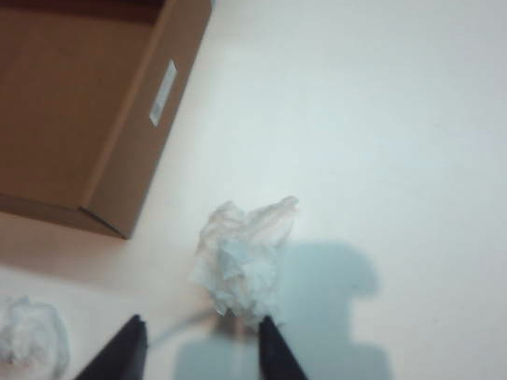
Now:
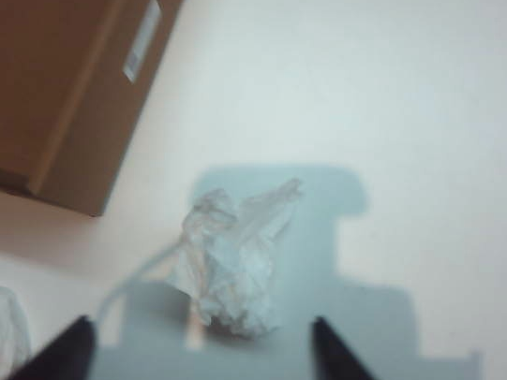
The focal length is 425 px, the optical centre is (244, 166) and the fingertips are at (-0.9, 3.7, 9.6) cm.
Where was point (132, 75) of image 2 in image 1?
[156, 120]
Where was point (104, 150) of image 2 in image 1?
[134, 179]
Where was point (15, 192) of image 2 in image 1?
[59, 222]
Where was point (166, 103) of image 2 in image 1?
[183, 142]
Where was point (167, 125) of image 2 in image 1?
[184, 160]
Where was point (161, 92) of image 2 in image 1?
[178, 134]
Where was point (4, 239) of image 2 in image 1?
[48, 263]
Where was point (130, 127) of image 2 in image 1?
[154, 162]
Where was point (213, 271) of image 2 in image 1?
[226, 263]
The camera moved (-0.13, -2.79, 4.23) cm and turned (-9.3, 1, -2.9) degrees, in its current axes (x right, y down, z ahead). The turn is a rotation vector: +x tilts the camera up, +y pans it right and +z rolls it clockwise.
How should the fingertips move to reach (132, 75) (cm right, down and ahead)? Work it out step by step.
Match in image 1: (156, 120)
Lens distortion: small
With the camera's turn undone = (156, 120) rotated by (9.3, -1, 2.9) degrees = (150, 43)
Shift in y = 43 - 75 = -32 px
Pixels from centre = 43 - 166 = -123 px
Depth = (focal length * move down - pixels from centre * move ahead) / shift = (425 * (-2.79) - (-123) * 4.23) / (-32) = (-1185.75 - (-520.29)) / (-32) = -665.46 / (-32) = 20.8 cm
Right of the camera = (x - centre x) * depth / focal length = (132 - 244) * 20.8 / 425 = -5.5 cm
Down from the camera = (y - centre y) * depth / focal length = (75 - 166) * 20.8 / 425 = -4.5 cm
Offset = (right, down, depth) - fingertips = (-5.5, -4.5, 20.8) - (-0.9, 3.7, 9.6) = (-4.6, -8.2, 11.2) cm
Between the fingers? no
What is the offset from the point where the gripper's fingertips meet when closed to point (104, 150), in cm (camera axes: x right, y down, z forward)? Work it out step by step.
Match in image 1: (134, 179)
Lens distortion: small
With the camera's turn undone = (134, 179) rotated by (9.3, -1, 2.9) degrees = (126, 104)
Shift in y = 104 - 150 = -46 px
Pixels from centre = 104 - 166 = -62 px
Depth = (focal length * move down - pixels from centre * move ahead) / shift = (425 * (-2.79) - (-62) * 4.23) / (-46) = (-1185.75 - (-262.26)) / (-46) = -923.49 / (-46) = 20.1 cm
Right of the camera = (x - centre x) * depth / focal length = (104 - 244) * 20.1 / 425 = -6.6 cm
Down from the camera = (y - centre y) * depth / focal length = (150 - 166) * 20.1 / 425 = -0.8 cm
Offset = (right, down, depth) - fingertips = (-6.6, -0.8, 20.1) - (-0.9, 3.7, 9.6) = (-5.7, -4.5, 10.5) cm
Between the fingers? no
